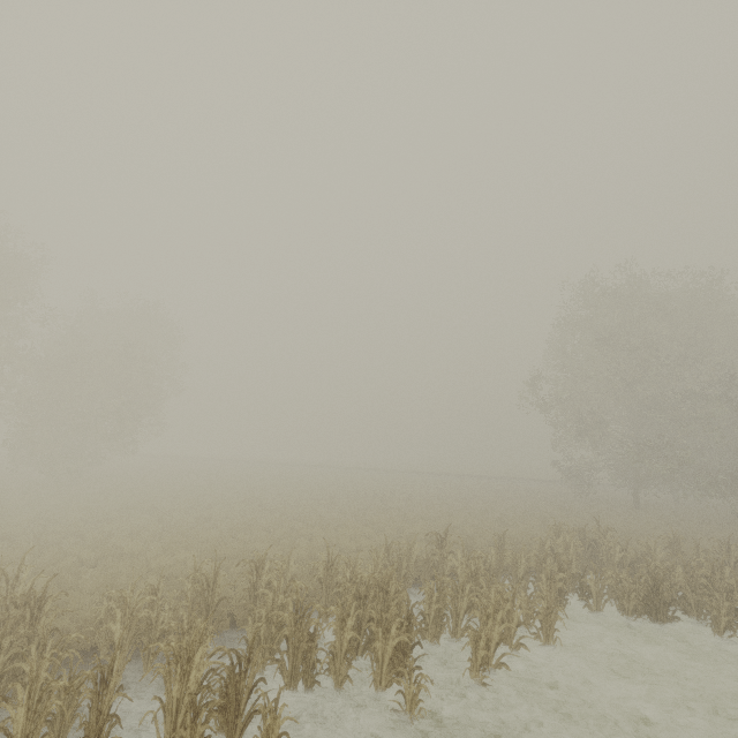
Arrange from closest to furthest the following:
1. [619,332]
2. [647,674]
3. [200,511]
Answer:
1. [647,674]
2. [200,511]
3. [619,332]

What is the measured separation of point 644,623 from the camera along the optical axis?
433 inches

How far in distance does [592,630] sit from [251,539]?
1226 centimetres

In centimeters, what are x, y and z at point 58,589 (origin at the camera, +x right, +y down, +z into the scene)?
(-831, 590, 987)

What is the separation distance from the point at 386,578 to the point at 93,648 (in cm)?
660

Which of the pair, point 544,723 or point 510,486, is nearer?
point 544,723

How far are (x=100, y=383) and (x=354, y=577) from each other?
30.5m

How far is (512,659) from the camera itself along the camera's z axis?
877 cm

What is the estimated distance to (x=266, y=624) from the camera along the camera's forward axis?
7719 mm

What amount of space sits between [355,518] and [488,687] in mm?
13716

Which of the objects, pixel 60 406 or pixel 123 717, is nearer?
pixel 123 717

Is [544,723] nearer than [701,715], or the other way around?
[544,723]

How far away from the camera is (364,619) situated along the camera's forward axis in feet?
27.1

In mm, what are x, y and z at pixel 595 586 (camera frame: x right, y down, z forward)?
(6817, 6540, 11102)

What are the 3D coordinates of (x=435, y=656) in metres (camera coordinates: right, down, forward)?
(1.59, 6.88, 8.83)

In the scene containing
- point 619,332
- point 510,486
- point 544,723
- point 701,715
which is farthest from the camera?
point 510,486

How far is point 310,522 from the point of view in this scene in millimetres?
18922

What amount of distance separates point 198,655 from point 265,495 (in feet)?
71.0

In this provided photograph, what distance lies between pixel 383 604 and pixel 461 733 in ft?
8.24

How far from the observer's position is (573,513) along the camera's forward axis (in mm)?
23844

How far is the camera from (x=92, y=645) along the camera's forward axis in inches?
314

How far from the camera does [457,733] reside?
6703mm
